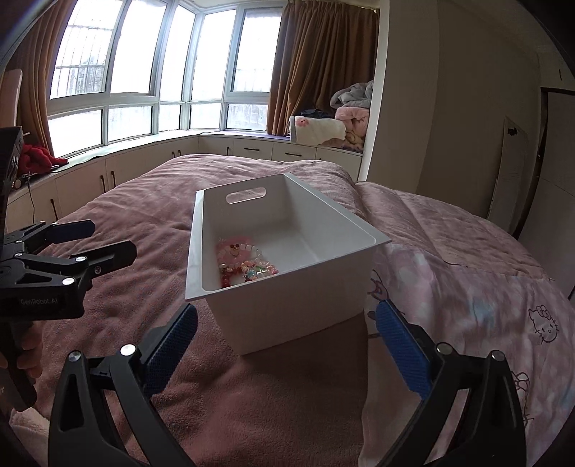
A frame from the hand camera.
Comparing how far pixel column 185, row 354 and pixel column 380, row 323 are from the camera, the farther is pixel column 185, row 354.
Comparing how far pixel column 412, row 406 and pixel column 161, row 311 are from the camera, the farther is pixel column 161, row 311.
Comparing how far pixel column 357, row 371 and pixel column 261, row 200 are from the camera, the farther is pixel column 261, row 200.
